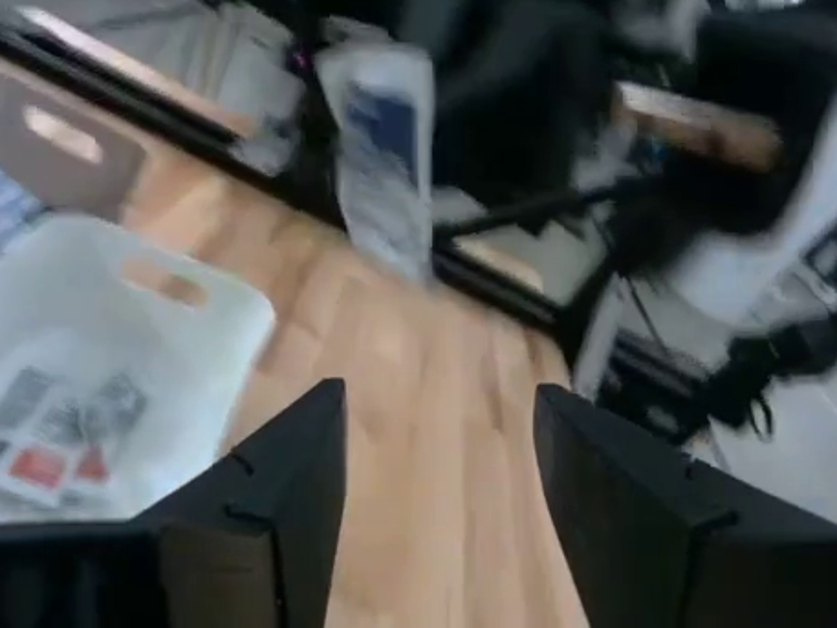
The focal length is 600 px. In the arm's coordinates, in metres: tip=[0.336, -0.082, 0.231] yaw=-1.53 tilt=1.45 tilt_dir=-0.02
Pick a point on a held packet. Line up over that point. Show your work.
Held packet: pixel (381, 143)
Going straight down, the gripper lands: below the image
Gap right in the image ≈ -0.031 m
Gap up in the image ≈ 0.044 m
Image right, in the arm's axes = (cos(yaw), sin(yaw)) = (cos(-1.53), sin(-1.53)) = (0.041, -0.999)
Image up, in the arm's axes = (-sin(yaw), cos(yaw)) = (0.999, 0.041)
Move = gap right × image right + gap up × image up = -0.031 × (0.041, -0.999) + 0.044 × (0.999, 0.041) = (0.043, 0.033) m
Goal = tip + move = (0.336, -0.082) + (0.043, 0.033) = (0.379, -0.049) m
Length of the move = √(0.043² + 0.033²) = 0.054 m
Lined up before the move (within 0.02 m)? 0.054 ≥ 0.02, so no
